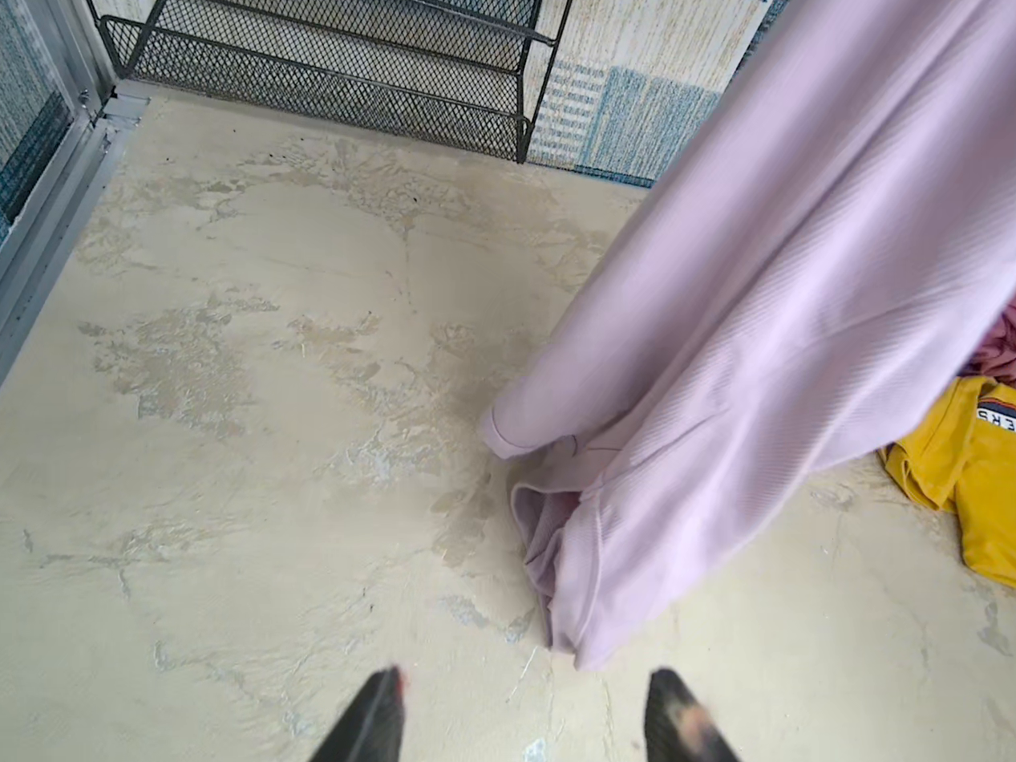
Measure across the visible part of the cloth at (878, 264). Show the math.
Real span ≈ 13.0 cm
Edge pixels: (698, 131), (978, 339)
Apparent span = √((978 - 698)² + (339 - 131)²) = 349 px
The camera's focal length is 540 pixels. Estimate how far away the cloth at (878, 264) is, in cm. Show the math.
Distance from the camera = focal length · real span / apparent span = 540 · 13.0 / 349 = 20.1 cm
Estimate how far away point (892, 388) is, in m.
0.224
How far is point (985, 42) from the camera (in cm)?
16.8
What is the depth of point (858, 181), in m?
0.189
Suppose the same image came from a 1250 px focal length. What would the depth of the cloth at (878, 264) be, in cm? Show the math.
Distance from the camera = focal length · real span / apparent span = 1250 · 13.0 / 349 = 46.6 cm
